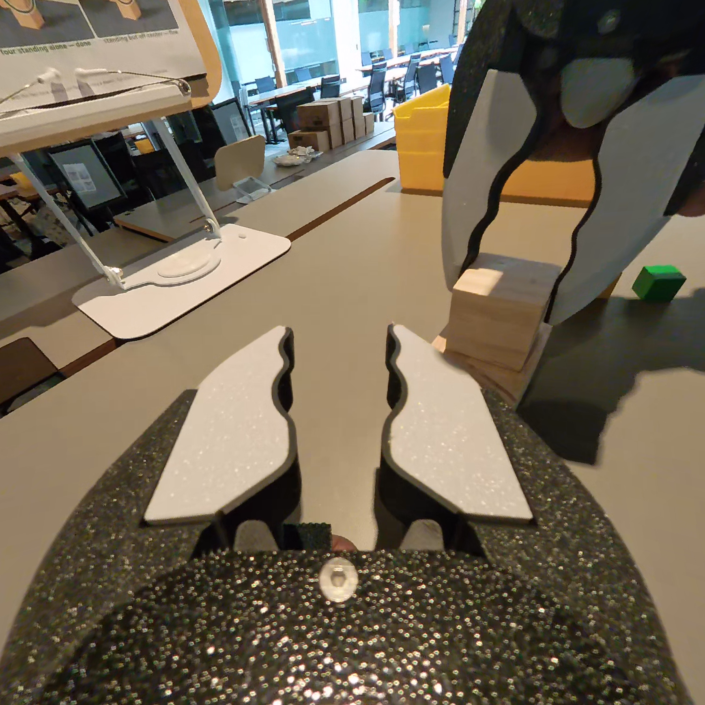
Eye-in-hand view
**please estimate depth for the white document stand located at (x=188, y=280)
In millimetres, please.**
358 mm

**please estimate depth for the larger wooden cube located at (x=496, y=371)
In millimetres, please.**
169 mm

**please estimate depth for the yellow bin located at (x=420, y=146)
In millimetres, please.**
463 mm

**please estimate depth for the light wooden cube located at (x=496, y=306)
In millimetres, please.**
148 mm

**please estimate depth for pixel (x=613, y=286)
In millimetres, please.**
262 mm

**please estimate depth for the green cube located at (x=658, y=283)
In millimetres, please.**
257 mm

